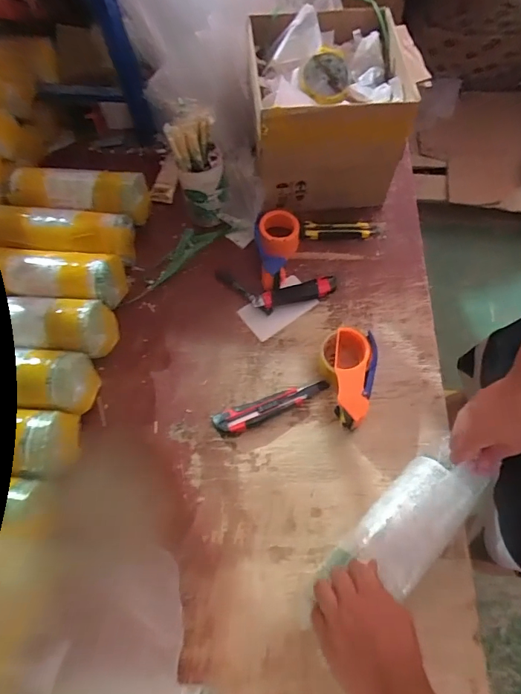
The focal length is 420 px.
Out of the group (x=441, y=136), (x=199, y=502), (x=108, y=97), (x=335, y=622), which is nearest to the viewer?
(x=335, y=622)

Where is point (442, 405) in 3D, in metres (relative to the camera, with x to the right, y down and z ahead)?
(0.294, 0.095, 0.674)

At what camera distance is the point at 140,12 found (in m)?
0.742

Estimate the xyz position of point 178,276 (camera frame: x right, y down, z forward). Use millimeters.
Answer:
(-152, -132, 786)

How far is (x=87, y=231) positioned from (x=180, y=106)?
0.262 meters

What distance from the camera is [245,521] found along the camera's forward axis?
0.611 meters

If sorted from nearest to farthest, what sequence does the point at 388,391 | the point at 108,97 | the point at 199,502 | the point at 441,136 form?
the point at 199,502
the point at 388,391
the point at 108,97
the point at 441,136

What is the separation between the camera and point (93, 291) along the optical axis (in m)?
0.693

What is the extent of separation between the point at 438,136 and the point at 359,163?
51.30 inches

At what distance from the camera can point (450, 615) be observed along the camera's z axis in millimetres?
559

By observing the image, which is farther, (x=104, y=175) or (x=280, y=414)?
(x=104, y=175)

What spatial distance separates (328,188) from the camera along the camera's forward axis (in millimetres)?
793

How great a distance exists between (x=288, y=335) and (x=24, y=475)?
0.445 meters

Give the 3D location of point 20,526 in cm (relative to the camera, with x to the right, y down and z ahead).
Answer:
(-30.6, 22.9, 55.1)

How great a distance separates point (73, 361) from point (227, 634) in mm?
431

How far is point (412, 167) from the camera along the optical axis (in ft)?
5.672

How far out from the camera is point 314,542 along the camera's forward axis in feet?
1.963

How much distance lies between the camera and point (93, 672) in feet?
1.549

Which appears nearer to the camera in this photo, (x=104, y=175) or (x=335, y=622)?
(x=335, y=622)

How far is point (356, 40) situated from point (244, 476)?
2.547ft

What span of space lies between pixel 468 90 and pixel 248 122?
59.98 inches

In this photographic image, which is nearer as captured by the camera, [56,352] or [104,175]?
[56,352]

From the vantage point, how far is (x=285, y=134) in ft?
2.127
